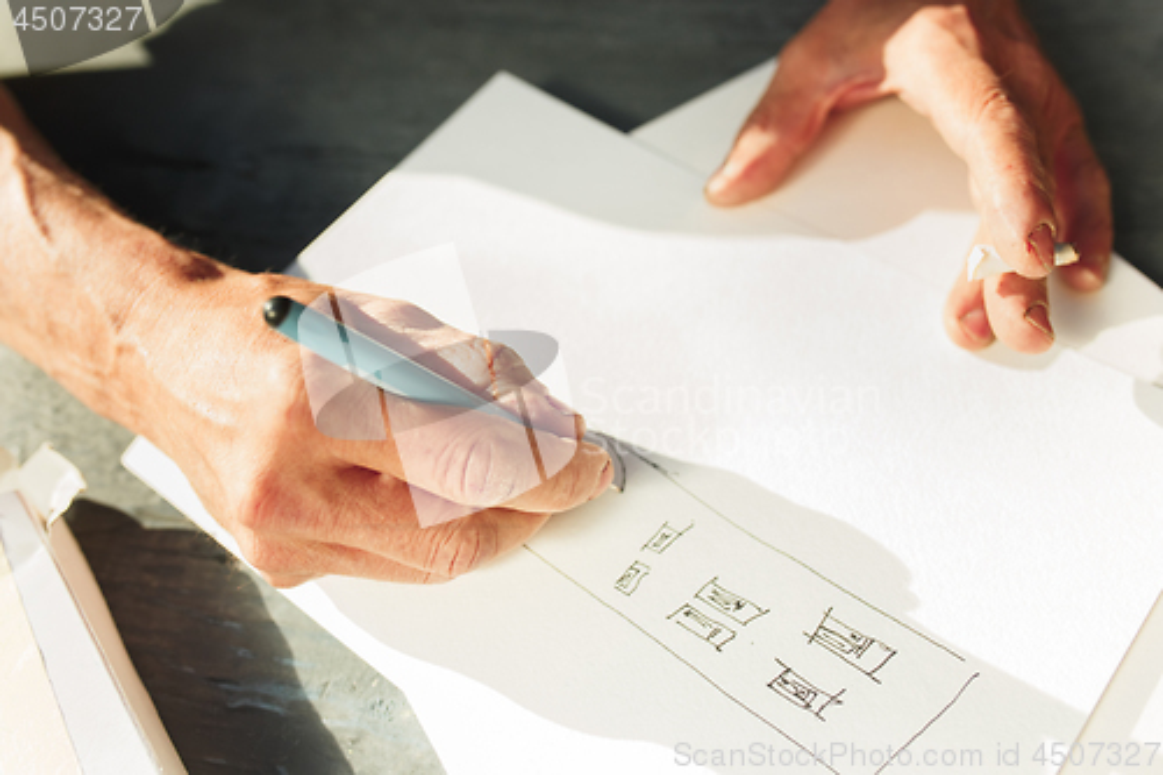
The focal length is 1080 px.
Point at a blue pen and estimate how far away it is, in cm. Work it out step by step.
Pixel: (389, 366)
Edge pixels: (264, 310), (622, 468)
Apparent span = √((622 − 264)² + (468 − 310)²) = 391 px
True span ≈ 12.2 cm
Distance from the camera = focal length × true span ÷ apparent span = 1080 × 12.2 ÷ 391 = 33.7 cm
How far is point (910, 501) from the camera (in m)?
0.398
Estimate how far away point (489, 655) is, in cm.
38.4
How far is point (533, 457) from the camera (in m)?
0.362
